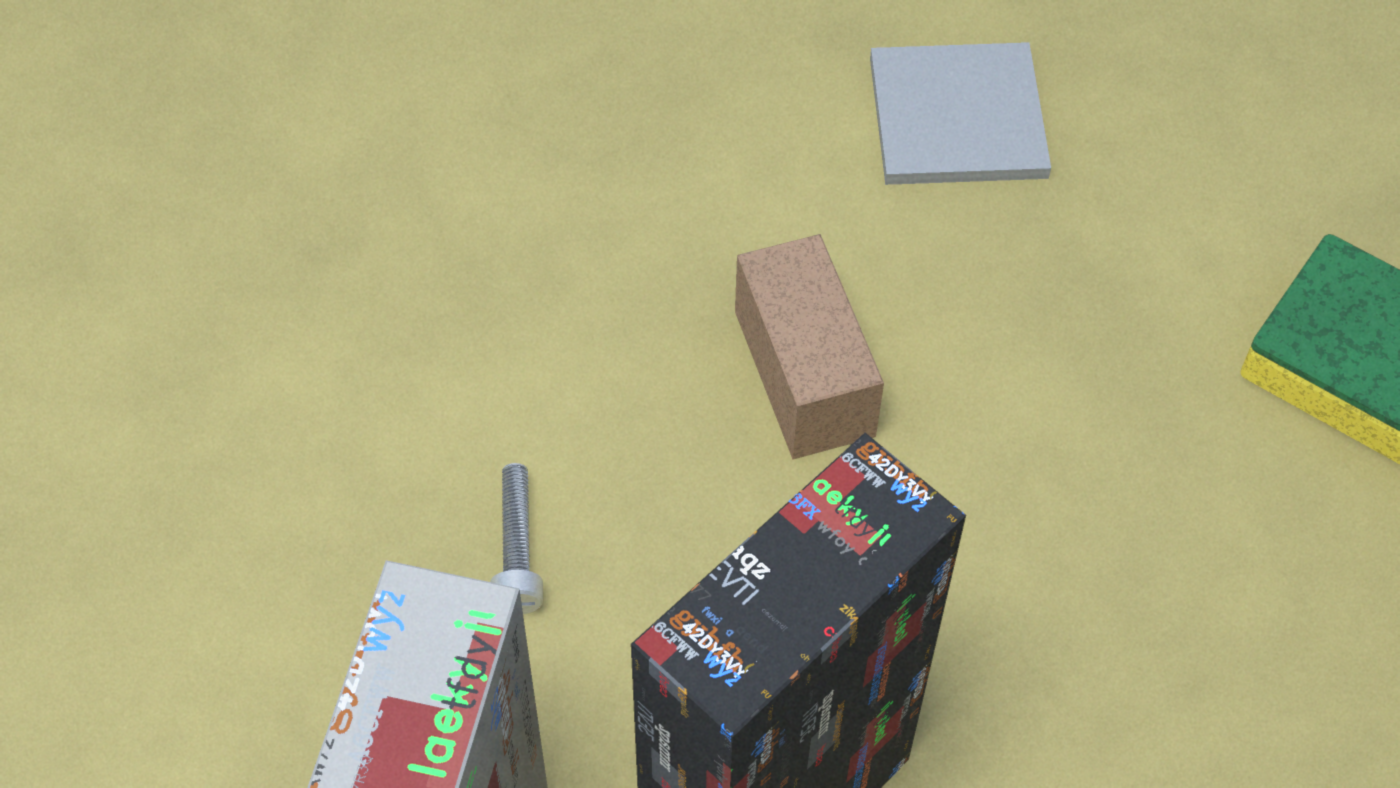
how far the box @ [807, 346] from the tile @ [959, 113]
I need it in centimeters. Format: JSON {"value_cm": 15.8}
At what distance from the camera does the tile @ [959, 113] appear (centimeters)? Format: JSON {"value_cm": 89.5}
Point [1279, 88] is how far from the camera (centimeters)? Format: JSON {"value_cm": 91.2}
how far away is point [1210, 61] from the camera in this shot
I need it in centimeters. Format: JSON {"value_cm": 92.0}
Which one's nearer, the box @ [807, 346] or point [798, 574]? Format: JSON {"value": "point [798, 574]"}
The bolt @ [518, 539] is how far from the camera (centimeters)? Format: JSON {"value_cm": 77.9}
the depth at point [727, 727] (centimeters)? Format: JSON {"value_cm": 56.3}
